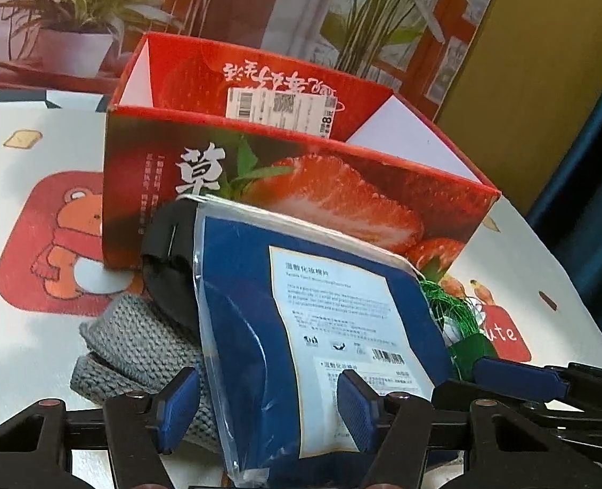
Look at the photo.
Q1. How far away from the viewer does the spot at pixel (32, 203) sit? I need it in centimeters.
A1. About 29.3 centimeters

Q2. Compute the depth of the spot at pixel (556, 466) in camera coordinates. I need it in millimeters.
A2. About 57 millimeters

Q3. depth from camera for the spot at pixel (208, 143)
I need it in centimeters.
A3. About 22.6 centimeters

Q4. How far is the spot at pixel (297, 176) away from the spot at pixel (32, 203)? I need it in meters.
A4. About 0.235 meters

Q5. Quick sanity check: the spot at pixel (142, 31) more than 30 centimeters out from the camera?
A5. Yes

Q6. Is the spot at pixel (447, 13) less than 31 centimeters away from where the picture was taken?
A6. No

